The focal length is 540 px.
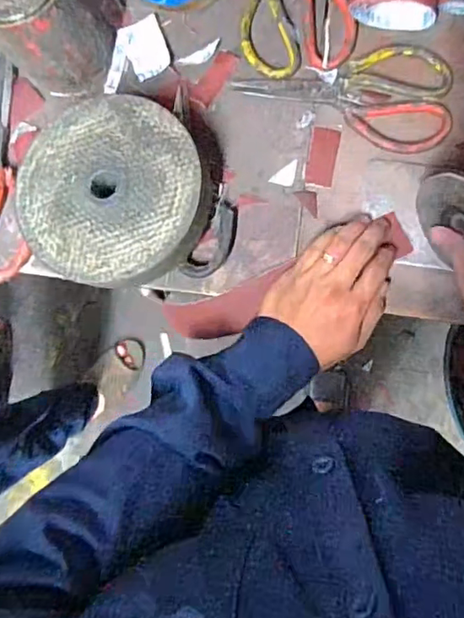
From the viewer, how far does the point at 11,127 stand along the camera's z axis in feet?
1.736

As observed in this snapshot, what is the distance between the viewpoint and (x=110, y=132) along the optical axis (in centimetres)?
46.9

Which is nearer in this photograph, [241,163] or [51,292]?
[241,163]

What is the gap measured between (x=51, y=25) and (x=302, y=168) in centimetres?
24.8

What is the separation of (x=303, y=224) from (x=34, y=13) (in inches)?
11.22

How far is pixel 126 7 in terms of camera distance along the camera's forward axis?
529mm

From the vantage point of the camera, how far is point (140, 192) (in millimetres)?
459

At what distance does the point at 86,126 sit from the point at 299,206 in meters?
0.207

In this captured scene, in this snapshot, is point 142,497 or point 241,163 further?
point 241,163

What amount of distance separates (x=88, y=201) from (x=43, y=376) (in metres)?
1.119

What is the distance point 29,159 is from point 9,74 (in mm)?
113

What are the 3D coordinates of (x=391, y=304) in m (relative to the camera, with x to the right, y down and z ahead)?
(0.147, -0.005, 0.486)

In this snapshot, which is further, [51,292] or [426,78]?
[51,292]

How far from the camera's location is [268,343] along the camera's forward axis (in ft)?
1.489

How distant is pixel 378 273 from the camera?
451mm

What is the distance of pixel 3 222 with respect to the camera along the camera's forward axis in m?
0.528

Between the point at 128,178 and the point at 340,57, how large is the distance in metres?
0.239

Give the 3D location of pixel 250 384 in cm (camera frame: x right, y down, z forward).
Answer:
(1.5, 5.8, 43.4)

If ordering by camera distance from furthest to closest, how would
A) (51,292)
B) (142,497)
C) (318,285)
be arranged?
(51,292)
(318,285)
(142,497)

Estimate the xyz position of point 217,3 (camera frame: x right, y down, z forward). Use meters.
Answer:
(-0.016, -0.309, 0.515)

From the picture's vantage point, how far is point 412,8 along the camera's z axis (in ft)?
1.572

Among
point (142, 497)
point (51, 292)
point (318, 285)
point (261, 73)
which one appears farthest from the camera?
point (51, 292)

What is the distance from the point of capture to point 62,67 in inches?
18.72
